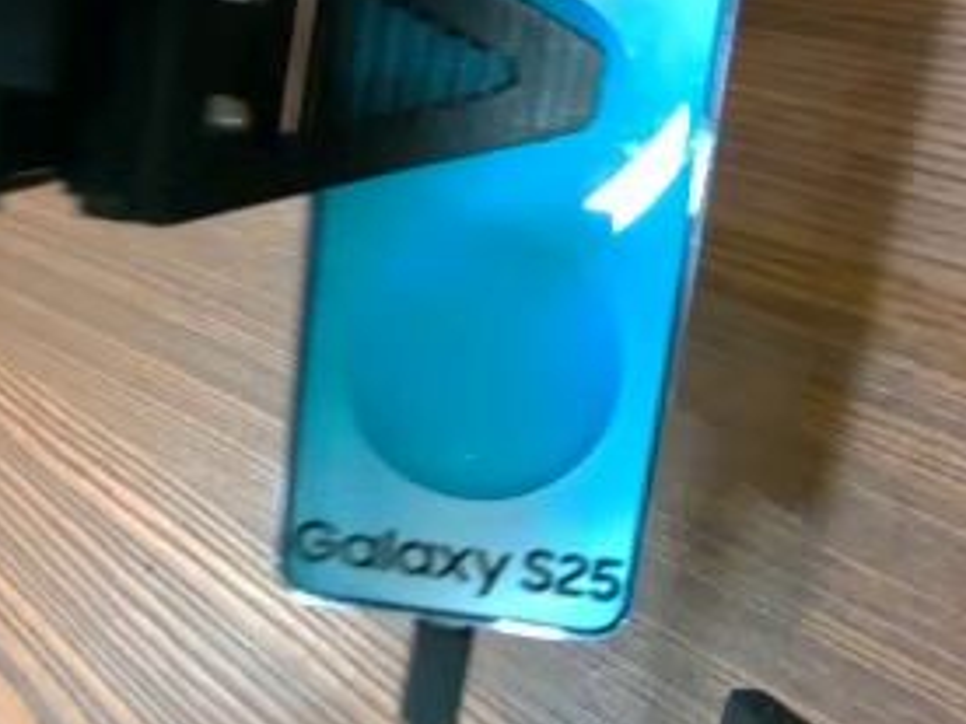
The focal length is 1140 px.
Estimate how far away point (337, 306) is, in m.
0.203
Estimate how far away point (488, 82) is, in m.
0.186
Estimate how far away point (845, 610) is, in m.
0.228
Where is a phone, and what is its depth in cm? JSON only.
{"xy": [498, 260], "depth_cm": 19.5}
